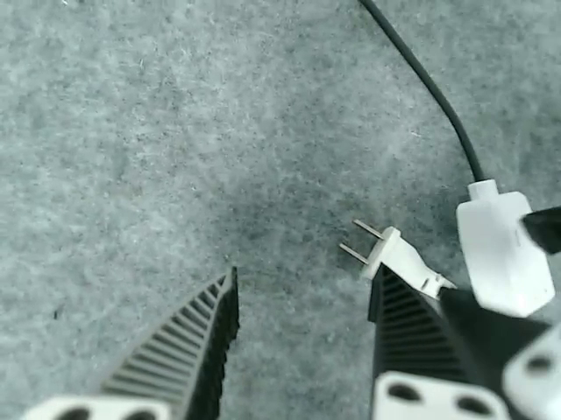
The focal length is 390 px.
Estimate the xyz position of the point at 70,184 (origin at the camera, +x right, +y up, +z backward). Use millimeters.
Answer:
(-83, 10, -159)

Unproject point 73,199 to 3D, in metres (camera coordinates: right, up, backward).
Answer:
(-0.082, 0.004, -0.159)

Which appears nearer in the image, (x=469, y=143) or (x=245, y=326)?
(x=245, y=326)

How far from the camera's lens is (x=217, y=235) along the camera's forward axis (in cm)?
16.7

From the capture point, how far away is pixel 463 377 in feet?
0.260

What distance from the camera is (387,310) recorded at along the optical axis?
3.88 inches

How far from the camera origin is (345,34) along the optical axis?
18.3 centimetres

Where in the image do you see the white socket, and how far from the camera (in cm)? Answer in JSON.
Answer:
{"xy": [501, 257], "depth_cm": 16.1}

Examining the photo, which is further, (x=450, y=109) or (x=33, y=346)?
(x=450, y=109)

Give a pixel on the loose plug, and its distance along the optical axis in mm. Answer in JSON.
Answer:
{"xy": [390, 255], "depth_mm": 169}

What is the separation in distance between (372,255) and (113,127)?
0.122m

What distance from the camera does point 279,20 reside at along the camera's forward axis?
0.586 ft

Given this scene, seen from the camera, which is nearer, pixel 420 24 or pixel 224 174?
pixel 224 174

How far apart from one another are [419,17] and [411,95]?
0.129 ft

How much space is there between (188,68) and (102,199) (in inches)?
2.59

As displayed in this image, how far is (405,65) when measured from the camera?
0.187m

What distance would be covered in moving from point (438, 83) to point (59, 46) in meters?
0.168

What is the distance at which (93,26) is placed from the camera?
165mm

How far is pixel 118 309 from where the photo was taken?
15.8 centimetres
